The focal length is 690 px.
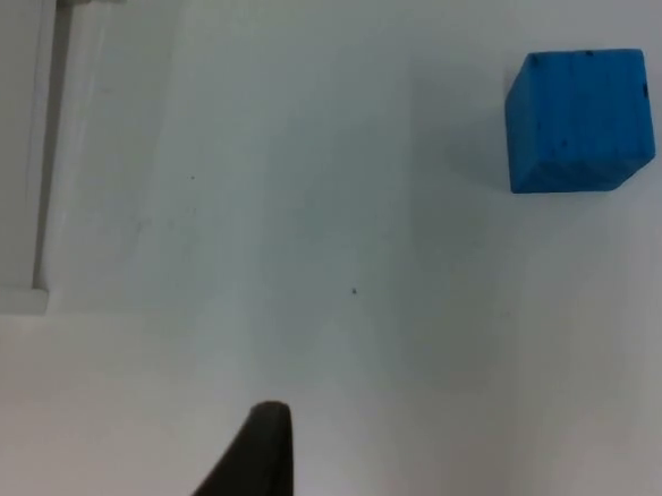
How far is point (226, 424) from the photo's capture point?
32.1cm

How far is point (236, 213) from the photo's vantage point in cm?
34.6

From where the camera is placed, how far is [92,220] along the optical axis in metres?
0.349

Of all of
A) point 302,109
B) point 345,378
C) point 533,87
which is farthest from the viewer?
point 302,109

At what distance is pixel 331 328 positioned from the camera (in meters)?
0.330

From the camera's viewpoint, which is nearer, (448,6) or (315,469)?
(315,469)

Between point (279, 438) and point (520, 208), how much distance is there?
0.862 feet

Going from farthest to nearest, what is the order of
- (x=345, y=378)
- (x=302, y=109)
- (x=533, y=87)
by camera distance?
1. (x=302, y=109)
2. (x=345, y=378)
3. (x=533, y=87)

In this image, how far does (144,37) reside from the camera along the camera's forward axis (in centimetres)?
37.2

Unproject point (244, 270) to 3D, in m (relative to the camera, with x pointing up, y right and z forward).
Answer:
(-0.011, -0.043, 0.339)

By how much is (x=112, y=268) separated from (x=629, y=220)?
0.826 ft

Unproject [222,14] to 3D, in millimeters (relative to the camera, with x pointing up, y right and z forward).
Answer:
(125, -58, 373)

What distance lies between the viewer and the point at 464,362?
1.059ft

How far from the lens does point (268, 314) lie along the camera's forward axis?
33.3cm

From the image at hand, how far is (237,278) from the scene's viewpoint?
33.8 cm

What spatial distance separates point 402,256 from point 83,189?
166 mm

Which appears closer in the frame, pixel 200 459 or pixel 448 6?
pixel 200 459

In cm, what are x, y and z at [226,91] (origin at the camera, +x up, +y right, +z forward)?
(8.2, -5.5, 36.2)

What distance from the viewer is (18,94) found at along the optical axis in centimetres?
32.5

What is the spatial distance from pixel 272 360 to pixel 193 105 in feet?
0.457

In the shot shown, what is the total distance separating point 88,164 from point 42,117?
0.105 feet

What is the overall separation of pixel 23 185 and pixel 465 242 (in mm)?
216
